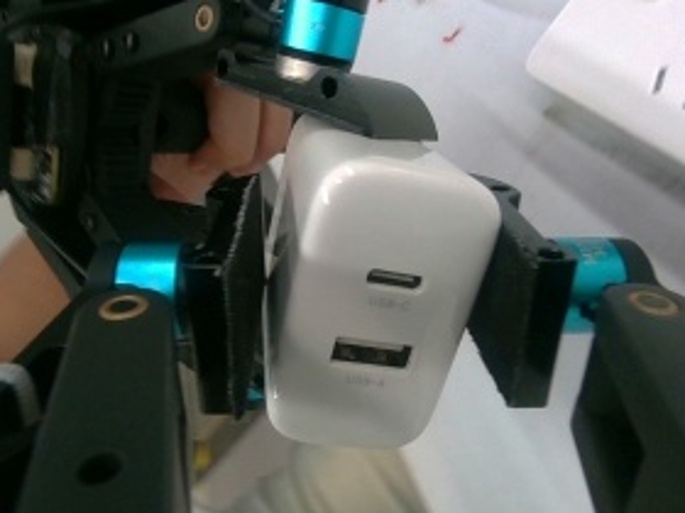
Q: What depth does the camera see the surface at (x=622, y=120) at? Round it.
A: 6 inches
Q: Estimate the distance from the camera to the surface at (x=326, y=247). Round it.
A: 4 inches
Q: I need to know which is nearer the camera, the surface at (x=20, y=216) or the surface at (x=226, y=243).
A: the surface at (x=226, y=243)
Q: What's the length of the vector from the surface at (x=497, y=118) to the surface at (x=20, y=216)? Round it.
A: 8 inches
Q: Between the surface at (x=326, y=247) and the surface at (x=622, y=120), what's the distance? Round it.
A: 5 inches
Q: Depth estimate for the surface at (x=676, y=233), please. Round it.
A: 7 inches
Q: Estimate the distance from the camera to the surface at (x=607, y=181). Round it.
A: 8 inches
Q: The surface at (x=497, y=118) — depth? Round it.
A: 9 inches
